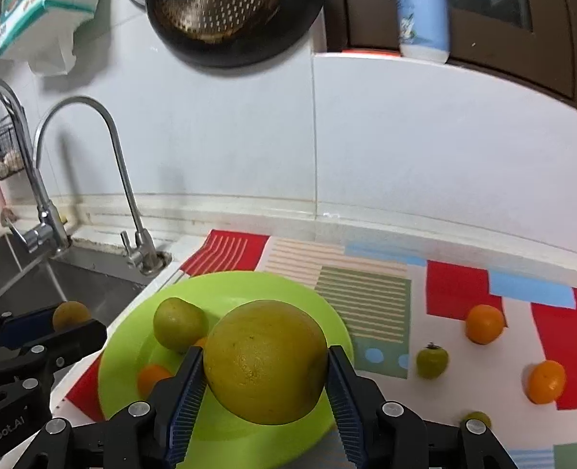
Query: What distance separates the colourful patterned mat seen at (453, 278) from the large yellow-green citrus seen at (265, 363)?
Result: 29.9 cm
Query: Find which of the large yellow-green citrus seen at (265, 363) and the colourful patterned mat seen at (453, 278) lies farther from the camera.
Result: I'd go with the colourful patterned mat.
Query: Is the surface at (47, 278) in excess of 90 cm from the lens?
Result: no
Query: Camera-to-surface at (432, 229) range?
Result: It's 34.3 cm away.
